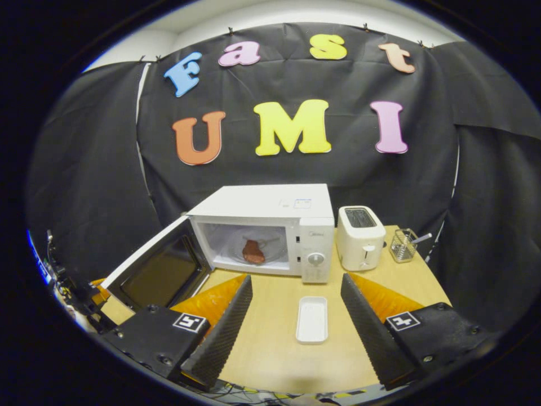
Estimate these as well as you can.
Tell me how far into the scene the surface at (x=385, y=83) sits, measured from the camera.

57.9 centimeters.

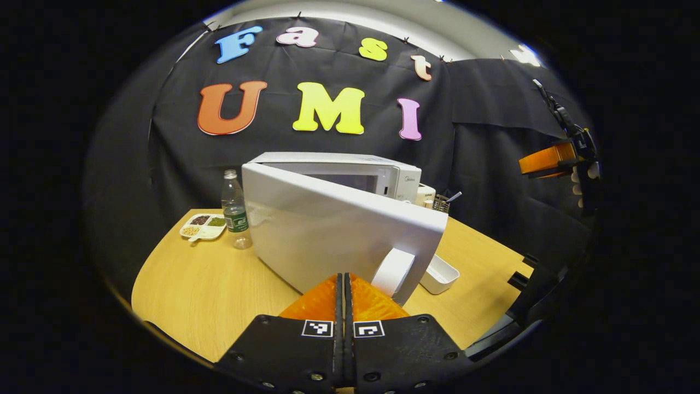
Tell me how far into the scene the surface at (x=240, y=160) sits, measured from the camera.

58.6 centimeters.

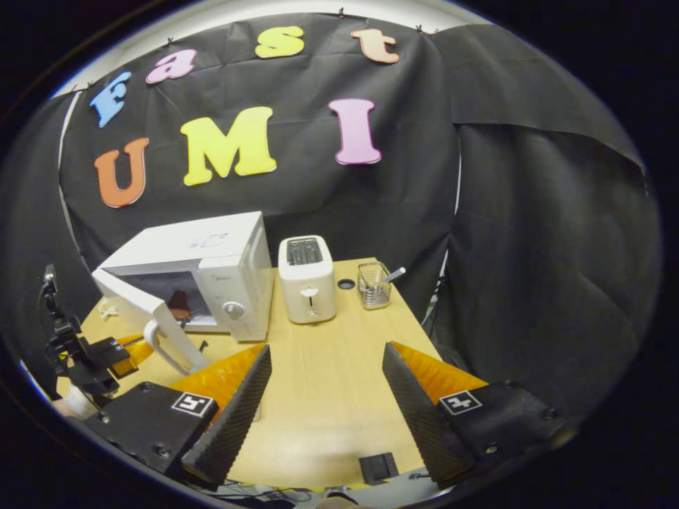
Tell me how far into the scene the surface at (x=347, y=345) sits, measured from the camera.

47.2 centimeters.

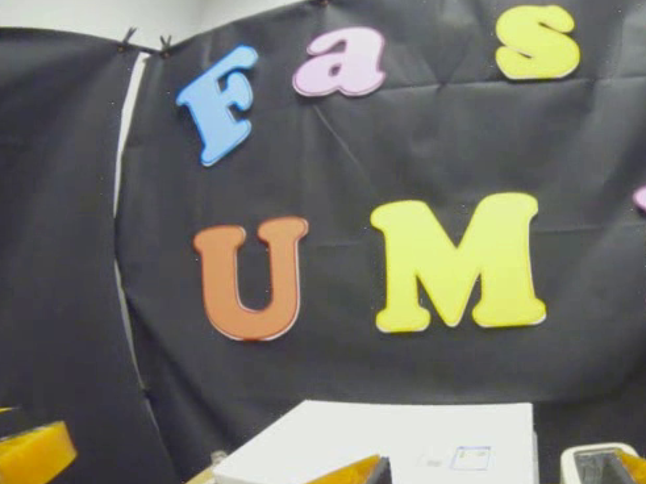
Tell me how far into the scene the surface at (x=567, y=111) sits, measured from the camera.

77.7 centimeters.

